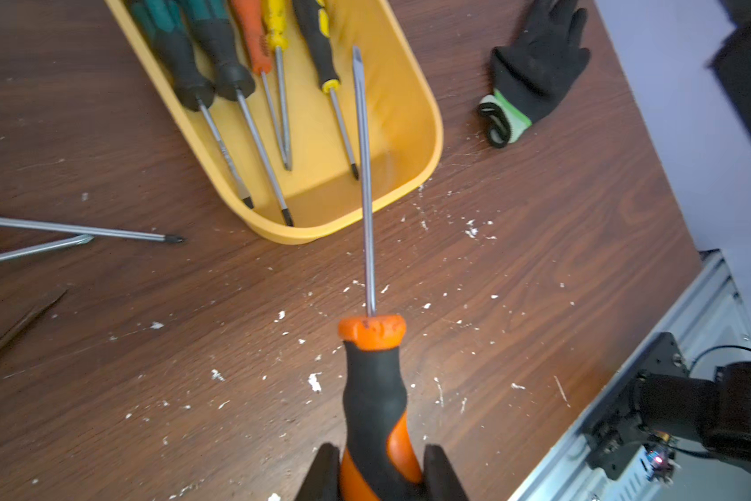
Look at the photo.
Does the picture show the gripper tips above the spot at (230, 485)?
yes
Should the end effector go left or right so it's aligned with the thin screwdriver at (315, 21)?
left
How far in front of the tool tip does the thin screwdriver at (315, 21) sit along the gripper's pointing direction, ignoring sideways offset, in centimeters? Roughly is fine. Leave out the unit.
24
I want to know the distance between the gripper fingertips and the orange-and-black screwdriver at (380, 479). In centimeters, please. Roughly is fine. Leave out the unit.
3
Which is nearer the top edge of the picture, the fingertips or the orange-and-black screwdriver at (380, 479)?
the fingertips
